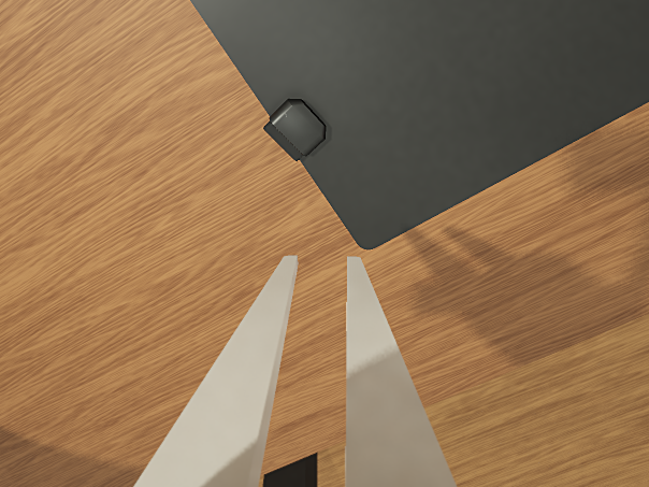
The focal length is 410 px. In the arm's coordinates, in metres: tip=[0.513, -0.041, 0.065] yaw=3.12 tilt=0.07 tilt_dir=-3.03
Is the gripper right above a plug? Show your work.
Plug: pixel (296, 128)
Going straight down, the gripper lands at: (320, 160)
Offset right in the image ≈ -0.016 m
Offset up in the image ≈ 0.026 m
Image right, in the arm's axes = (cos(yaw), sin(yaw)) = (cos(3.12), sin(3.12)) = (-1.000, 0.022)
Image up, in the arm's axes = (-sin(yaw), cos(yaw)) = (-0.022, -1.000)
Move = offset right × image right + offset up × image up = -0.016 × (-1.000, 0.022) + 0.026 × (-0.022, -1.000) = (0.015, -0.026) m
Target = tip + move = (0.513, -0.041) + (0.015, -0.026) = (0.528, -0.067) m
Length of the move = √(0.015² + (-0.026)²) = 0.030 m
Lined up (within 0.02 m)? 0.030 ≥ 0.02, so no
